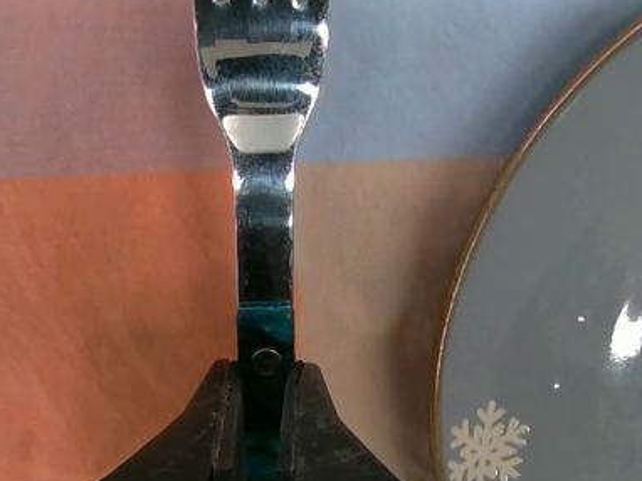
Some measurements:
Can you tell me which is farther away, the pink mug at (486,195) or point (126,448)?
no pink mug in view

Checking: how far is the fork at (261,138) from my camera right now? A rough figure will do.
approx. 13 cm

